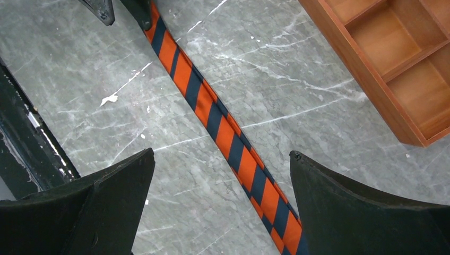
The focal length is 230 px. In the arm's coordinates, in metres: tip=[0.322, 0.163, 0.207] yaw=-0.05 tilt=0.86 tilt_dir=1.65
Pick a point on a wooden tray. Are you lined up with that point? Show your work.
Wooden tray: pixel (386, 35)
Spot straight below the gripper: (245, 136)
Gap right in the picture ≈ 0.191 m
Gap up in the picture ≈ 0.138 m
Picture right, in the arm's axes = (cos(yaw), sin(yaw)) = (cos(-0.05), sin(-0.05)) = (0.999, -0.050)
Picture up, in the arm's axes = (-sin(yaw), cos(yaw)) = (0.050, 0.999)
Move = gap right * picture right + gap up * picture up = 0.191 * (0.999, -0.050) + 0.138 * (0.050, 0.999) = (0.198, 0.128) m
Target = tip + move = (0.322, 0.163) + (0.198, 0.128) = (0.520, 0.291) m
Length of the move = sqrt(0.198^2 + 0.128^2) = 0.236 m
Lined up (within 0.02 m)? 0.236 >= 0.02, so no
